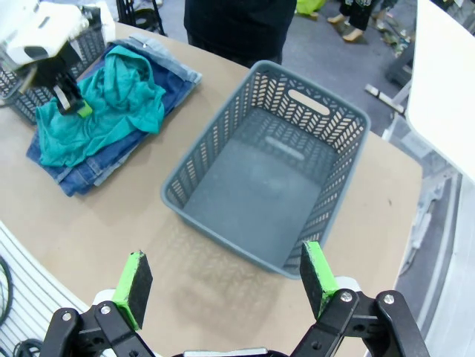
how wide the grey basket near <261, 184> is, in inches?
8.7 inches
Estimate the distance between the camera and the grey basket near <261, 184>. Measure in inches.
19.3 inches
